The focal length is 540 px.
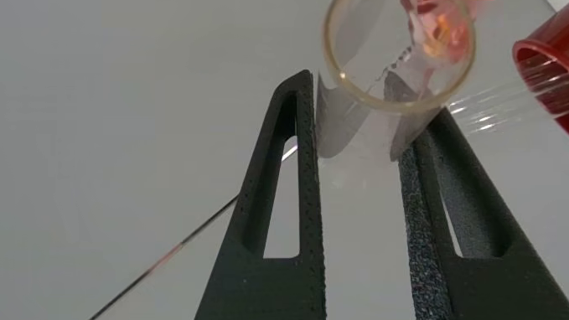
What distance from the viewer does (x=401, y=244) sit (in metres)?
0.446

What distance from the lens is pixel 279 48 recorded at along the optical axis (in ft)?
1.397

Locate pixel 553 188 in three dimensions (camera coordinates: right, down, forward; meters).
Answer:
(0.217, 0.023, 0.429)

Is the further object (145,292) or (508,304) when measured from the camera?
(145,292)

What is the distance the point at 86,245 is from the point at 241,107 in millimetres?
176

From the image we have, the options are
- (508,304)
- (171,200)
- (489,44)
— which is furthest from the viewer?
(171,200)

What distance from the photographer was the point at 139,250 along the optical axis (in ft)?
1.529

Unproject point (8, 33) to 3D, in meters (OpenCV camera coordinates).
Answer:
(-0.222, -0.102, 0.438)

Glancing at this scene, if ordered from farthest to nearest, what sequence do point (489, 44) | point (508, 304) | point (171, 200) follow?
1. point (171, 200)
2. point (489, 44)
3. point (508, 304)

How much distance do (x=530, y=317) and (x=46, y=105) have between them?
444mm

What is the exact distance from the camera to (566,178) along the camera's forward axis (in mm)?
426

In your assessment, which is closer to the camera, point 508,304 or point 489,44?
point 508,304

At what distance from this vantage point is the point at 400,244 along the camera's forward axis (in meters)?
0.446

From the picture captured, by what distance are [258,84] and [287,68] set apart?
27 millimetres

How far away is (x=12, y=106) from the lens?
0.449 metres

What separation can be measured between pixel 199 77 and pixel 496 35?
23.9cm

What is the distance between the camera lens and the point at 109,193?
1.505 feet

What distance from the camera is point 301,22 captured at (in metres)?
0.421

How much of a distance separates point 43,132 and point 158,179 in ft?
0.333

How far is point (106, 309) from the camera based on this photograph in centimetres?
47.7

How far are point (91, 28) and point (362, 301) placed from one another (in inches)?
12.36

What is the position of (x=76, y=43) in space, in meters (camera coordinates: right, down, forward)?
(-0.167, -0.095, 0.436)

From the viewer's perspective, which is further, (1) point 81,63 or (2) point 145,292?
(2) point 145,292
